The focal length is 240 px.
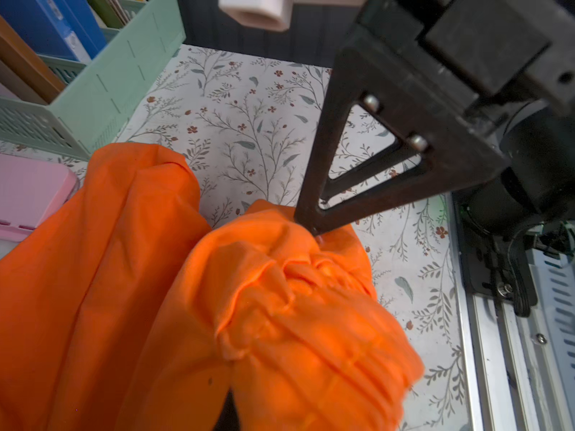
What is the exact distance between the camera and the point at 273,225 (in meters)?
0.120

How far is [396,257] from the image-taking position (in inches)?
12.05

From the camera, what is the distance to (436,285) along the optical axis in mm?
295

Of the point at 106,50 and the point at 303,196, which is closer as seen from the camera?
the point at 303,196

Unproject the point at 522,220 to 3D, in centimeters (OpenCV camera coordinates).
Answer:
(24.2, 0.5, 27.5)

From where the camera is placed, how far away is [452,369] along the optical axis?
25.7 centimetres

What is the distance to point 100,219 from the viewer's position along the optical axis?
0.778 feet

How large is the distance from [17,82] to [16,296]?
0.219m

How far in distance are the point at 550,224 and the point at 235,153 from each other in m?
0.375

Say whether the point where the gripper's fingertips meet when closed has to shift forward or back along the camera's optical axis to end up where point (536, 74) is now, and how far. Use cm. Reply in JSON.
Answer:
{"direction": "back", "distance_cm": 3.0}

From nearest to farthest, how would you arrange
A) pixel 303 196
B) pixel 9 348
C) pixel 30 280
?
pixel 303 196 < pixel 9 348 < pixel 30 280

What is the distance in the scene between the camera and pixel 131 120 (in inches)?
14.34

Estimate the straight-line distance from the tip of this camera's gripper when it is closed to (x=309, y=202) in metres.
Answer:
0.062

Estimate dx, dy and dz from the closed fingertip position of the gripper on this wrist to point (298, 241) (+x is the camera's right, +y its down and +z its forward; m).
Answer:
(0.014, -0.039, 0.019)

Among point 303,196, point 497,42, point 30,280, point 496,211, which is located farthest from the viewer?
point 496,211

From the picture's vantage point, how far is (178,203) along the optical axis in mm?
230

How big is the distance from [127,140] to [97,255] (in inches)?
7.46

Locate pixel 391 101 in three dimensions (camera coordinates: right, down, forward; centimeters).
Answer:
(3.1, -3.3, 7.7)

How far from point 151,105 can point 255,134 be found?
0.610 ft

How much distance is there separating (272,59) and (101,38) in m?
0.280

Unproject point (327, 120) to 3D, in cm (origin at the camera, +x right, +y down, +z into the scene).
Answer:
(1.4, -3.3, 9.1)

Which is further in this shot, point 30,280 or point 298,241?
point 30,280

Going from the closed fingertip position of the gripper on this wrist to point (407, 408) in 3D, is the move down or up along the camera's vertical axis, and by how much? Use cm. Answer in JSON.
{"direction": "down", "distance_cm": 11.9}

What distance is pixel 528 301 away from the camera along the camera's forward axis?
0.277 meters

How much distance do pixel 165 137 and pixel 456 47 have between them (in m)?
0.376

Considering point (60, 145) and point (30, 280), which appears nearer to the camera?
point (30, 280)

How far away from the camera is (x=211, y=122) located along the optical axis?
37.7cm
